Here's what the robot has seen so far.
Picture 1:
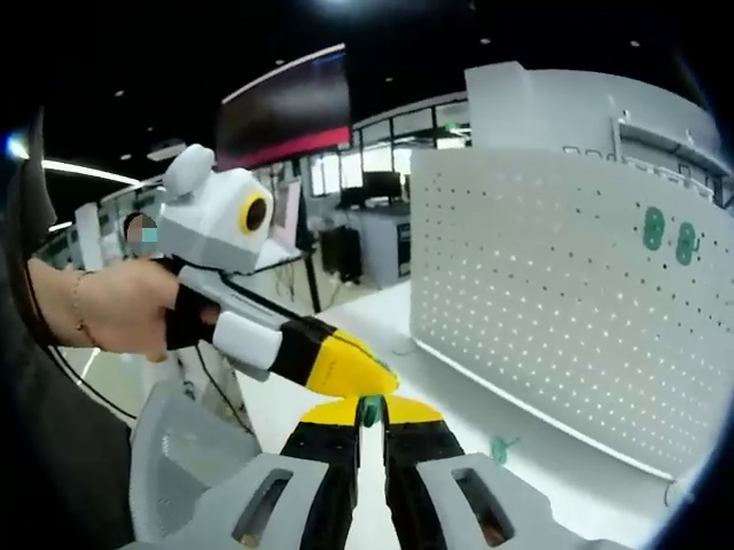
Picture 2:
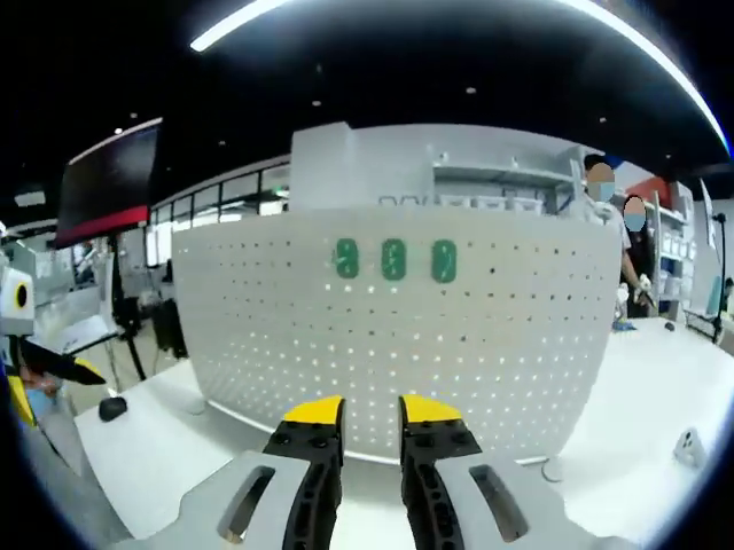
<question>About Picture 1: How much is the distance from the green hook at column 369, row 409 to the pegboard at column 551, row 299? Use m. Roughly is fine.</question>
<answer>roughly 0.26 metres</answer>
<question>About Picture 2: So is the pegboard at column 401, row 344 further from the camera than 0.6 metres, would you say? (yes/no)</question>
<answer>no</answer>
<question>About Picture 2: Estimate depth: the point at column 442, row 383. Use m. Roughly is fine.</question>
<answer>roughly 0.26 metres</answer>
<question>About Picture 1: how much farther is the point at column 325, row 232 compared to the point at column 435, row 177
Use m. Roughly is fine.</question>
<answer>roughly 2.39 metres</answer>
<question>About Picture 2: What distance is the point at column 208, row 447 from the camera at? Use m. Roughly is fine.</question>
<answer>roughly 0.28 metres</answer>
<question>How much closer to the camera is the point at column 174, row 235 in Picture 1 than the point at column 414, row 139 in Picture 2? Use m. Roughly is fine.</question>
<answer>2.36 metres</answer>
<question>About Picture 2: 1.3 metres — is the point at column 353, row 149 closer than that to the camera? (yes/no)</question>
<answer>no</answer>
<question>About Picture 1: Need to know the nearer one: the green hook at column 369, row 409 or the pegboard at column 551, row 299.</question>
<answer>the green hook</answer>
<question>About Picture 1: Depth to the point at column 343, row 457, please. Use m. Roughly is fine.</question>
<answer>roughly 0.06 metres</answer>
